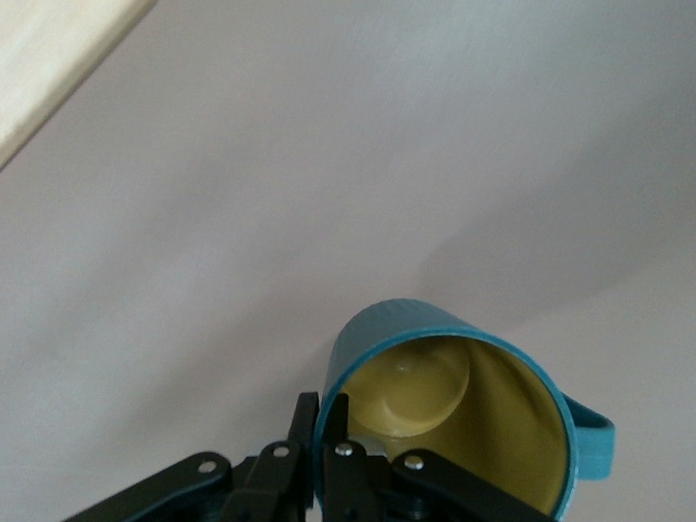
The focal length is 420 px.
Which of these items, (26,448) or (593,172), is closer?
(593,172)

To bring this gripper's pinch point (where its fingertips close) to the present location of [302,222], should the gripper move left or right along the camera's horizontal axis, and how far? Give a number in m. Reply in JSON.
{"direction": "left", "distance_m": 0.023}

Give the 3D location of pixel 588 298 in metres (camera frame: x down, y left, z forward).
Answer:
(0.025, -0.168, 0.294)

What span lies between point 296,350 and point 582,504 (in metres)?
0.249

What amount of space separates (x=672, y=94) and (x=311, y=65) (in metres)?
0.232

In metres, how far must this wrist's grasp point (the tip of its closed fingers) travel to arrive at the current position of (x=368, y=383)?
0.050

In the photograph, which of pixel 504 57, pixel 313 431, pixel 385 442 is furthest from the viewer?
pixel 504 57

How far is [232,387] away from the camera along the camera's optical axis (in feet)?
1.071

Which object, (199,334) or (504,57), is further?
(199,334)

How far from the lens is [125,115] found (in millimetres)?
295

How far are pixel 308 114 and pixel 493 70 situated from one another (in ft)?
0.408

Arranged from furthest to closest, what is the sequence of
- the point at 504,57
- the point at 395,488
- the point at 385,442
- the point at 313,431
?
1. the point at 504,57
2. the point at 385,442
3. the point at 313,431
4. the point at 395,488

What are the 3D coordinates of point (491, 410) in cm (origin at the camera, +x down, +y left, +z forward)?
(6.4, -6.1, 18.1)

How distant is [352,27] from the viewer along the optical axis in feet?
0.896

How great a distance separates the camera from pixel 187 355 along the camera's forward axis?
1.062ft

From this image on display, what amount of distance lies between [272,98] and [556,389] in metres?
0.246

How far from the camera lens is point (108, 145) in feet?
0.984

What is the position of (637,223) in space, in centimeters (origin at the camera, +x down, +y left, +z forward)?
(-2.7, -19.4, 28.2)

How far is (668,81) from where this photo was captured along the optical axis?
10.39 inches

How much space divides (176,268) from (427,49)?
233 mm

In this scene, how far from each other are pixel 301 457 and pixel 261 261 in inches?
8.12

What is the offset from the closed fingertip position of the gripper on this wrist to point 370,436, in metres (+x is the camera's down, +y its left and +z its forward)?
(0.023, -0.020, 0.036)

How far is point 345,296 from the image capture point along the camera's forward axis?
0.309 m

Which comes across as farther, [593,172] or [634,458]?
[634,458]

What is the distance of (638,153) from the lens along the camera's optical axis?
0.273 metres

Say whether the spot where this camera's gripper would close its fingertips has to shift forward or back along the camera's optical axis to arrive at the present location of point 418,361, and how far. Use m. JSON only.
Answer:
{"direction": "forward", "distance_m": 0.043}

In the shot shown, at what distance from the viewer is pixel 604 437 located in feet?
0.496
